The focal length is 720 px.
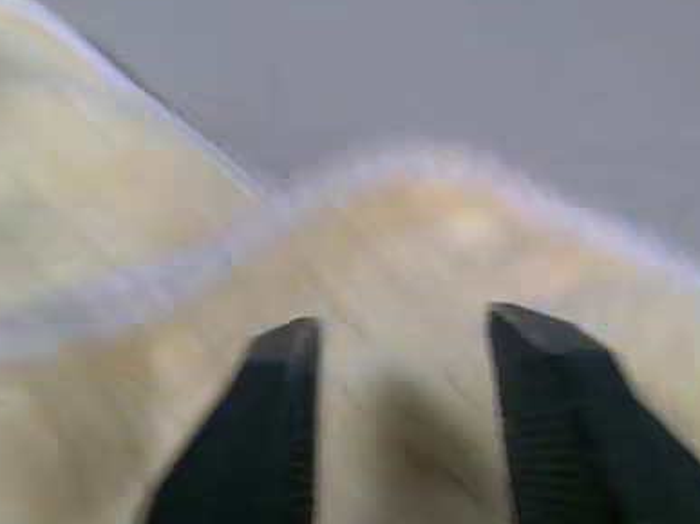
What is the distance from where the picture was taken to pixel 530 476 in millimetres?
82

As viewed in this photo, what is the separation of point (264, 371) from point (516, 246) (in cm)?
9.4

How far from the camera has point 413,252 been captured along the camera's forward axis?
0.515ft

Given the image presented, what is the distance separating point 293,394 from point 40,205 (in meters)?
0.140

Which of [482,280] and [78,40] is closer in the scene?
[482,280]

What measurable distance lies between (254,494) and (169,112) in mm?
186

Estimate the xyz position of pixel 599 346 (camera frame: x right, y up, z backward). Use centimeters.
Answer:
(2.8, -0.9, -8.0)

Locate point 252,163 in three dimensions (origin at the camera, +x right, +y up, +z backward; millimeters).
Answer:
(-30, 30, -220)

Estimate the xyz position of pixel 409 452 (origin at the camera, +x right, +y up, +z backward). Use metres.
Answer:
(0.009, -0.030, -0.111)

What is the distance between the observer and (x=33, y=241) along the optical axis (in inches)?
7.05

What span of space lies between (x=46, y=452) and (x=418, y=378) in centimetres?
6.4

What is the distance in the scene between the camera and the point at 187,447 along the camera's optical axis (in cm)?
7.1

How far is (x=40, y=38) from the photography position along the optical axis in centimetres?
25.6

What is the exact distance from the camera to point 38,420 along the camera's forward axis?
12.1 cm

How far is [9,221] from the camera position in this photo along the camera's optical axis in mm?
186

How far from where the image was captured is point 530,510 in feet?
0.268

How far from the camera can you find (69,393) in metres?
0.126

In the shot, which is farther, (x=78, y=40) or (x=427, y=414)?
(x=78, y=40)

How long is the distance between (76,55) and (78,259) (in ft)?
0.363

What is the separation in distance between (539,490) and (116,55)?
240 millimetres
